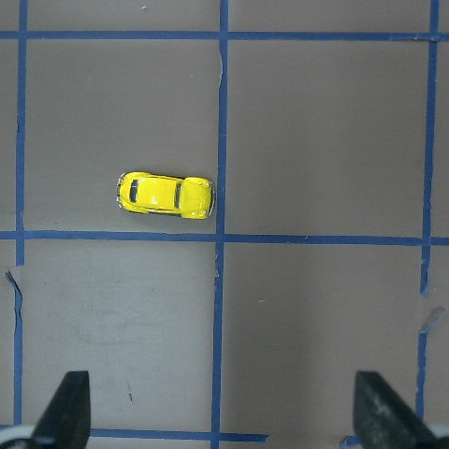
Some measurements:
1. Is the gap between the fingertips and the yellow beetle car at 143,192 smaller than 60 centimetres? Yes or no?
yes
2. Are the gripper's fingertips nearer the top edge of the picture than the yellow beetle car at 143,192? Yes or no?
no
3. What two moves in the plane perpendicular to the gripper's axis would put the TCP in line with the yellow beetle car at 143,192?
6.0 centimetres left / 6.0 centimetres up
